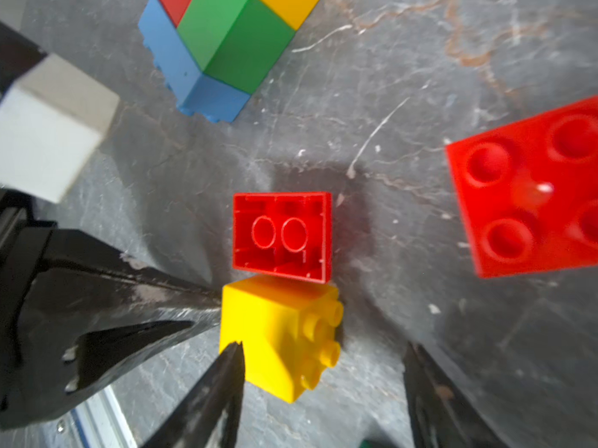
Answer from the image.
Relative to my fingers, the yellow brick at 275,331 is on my left.
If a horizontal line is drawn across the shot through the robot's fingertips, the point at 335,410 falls below it.
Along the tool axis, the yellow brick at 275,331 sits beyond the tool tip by 1 cm.
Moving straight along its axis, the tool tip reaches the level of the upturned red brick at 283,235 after 3 cm.
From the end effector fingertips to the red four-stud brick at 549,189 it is 8 cm.
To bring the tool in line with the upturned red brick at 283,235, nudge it left.
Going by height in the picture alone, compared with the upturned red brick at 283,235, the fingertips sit lower.
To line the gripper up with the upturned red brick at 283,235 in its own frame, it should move 2 cm to the left and 2 cm up.
